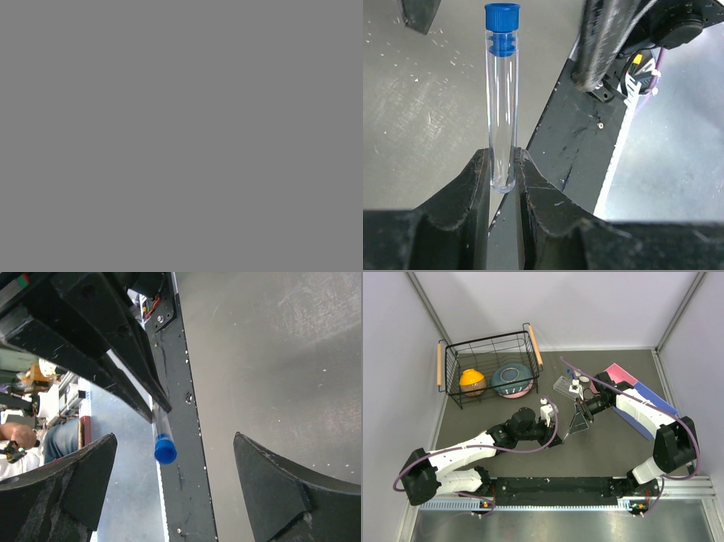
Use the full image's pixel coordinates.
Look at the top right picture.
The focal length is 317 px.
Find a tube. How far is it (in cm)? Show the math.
Pixel: (502, 85)
Edge pixels: (486, 98), (518, 98)
Apparent size = 518 - 486 = 32 px
Physical size ~ 1.3 cm
Distance = focal length * physical size / apparent size = 317 * 1.3 / 32 = 12.9 cm
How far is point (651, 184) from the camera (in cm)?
43.2
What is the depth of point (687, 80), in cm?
52.2
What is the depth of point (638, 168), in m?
0.42
